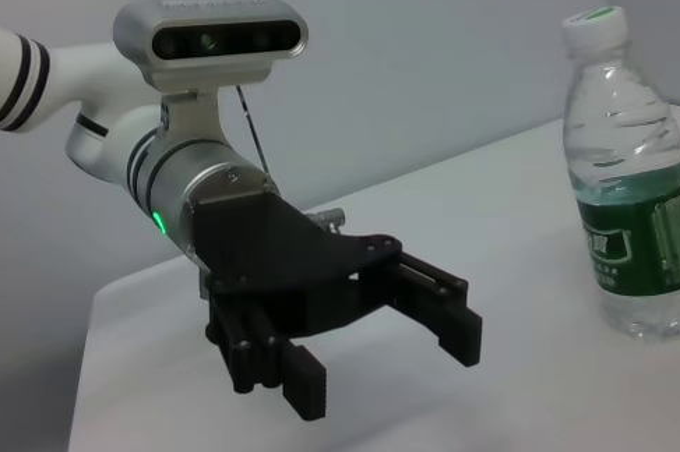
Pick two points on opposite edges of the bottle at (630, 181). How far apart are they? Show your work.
Real span ≈ 17.9 cm
Edges: (594, 12), (664, 337)
Span in pixels = sqrt((664 - 594)^2 + (337 - 12)^2) = 332 px
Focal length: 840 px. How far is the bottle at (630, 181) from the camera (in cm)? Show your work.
Depth = focal length * real span / span in pixels = 840 * 17.9 / 332 = 45.3 cm
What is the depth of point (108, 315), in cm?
75.2
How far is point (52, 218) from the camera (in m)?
0.835
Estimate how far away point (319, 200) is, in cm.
89.5
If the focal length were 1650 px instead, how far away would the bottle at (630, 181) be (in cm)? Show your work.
Depth = focal length * real span / span in pixels = 1650 * 17.9 / 332 = 89.0 cm
